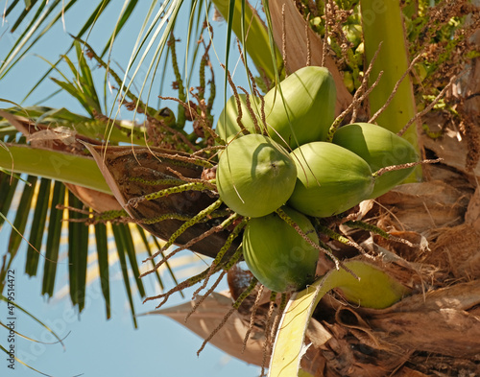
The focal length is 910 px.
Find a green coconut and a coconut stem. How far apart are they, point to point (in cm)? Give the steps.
Green coconut: pixel (280, 251), depth ≈ 209.0 cm
Coconut stem: pixel (169, 190), depth ≈ 215.8 cm
Offset across the image ≈ 29.6 cm
Depth offset = 215.8 - 209.0 = 6.8 cm
Total distance = √(offset across the image² + depth offset²) = √(29.6² + 6.8²) = 30.4 cm
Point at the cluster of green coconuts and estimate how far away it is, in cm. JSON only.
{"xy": [299, 172], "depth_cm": 207.6}
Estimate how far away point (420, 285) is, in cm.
246.3
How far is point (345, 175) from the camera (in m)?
2.043
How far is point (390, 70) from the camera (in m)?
2.499
